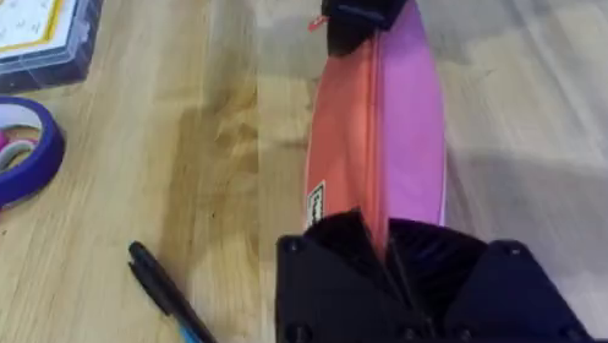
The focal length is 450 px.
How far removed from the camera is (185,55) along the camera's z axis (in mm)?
405

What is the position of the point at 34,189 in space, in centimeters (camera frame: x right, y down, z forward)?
(-20.6, 1.3, 32.7)

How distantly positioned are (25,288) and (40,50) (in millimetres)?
206

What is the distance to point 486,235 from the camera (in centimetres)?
28.3

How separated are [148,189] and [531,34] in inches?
12.86

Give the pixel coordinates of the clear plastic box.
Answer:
(36, 47)

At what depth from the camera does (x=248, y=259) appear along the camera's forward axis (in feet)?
0.94

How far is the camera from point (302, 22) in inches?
16.31

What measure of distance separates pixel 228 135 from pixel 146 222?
0.09 m

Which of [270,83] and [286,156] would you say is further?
[270,83]

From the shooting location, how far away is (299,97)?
36.3 centimetres

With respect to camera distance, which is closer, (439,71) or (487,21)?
(439,71)

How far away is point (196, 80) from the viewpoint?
1.266ft

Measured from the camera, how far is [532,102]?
0.34 m

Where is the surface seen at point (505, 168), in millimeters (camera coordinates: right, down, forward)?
(134, -2, 309)

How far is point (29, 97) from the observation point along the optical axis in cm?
39.6

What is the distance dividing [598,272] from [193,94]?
0.31 meters

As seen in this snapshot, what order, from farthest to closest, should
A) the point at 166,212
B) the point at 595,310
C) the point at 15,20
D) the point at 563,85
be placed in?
the point at 15,20, the point at 563,85, the point at 166,212, the point at 595,310
